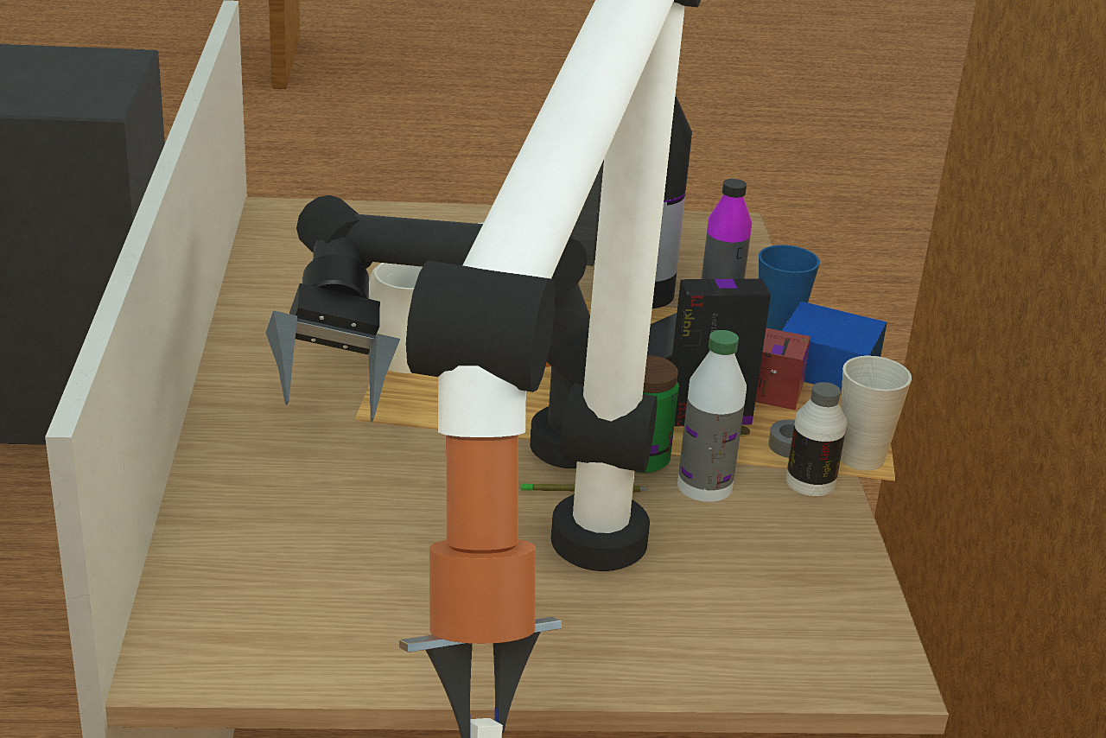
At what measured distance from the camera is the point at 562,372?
169.8 cm

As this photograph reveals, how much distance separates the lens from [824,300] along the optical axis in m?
3.604

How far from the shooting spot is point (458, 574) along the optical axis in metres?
1.033

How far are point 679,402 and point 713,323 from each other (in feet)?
0.349

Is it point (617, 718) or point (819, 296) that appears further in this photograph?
point (819, 296)

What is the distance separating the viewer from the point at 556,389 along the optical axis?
5.674ft

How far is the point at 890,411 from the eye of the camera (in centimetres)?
173.9

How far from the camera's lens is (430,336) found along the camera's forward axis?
1.020 metres

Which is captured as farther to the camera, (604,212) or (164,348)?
(164,348)

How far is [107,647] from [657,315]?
90.6cm

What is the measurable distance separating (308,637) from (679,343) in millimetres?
556

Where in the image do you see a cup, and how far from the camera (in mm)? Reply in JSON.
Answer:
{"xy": [786, 280], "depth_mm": 1995}

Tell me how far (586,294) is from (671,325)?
5.57 inches

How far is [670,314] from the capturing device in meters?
2.075

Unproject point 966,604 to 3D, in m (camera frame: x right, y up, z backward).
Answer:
(0.572, -0.326, -2.206)

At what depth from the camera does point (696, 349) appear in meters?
1.791

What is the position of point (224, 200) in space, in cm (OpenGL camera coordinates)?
(-43.0, 22.0, -208.3)

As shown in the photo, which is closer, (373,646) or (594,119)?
(594,119)
